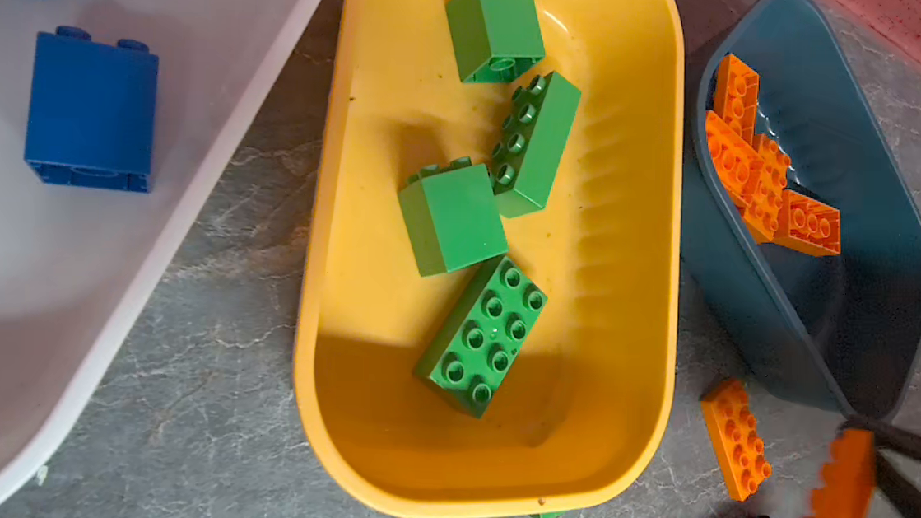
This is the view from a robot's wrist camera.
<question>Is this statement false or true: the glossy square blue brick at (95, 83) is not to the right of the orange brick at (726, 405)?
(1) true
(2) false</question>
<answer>1</answer>
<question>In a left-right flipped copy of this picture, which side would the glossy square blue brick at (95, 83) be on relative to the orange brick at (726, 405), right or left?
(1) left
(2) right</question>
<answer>2</answer>
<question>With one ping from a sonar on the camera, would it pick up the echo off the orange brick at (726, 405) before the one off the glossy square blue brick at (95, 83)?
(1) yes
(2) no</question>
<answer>2</answer>
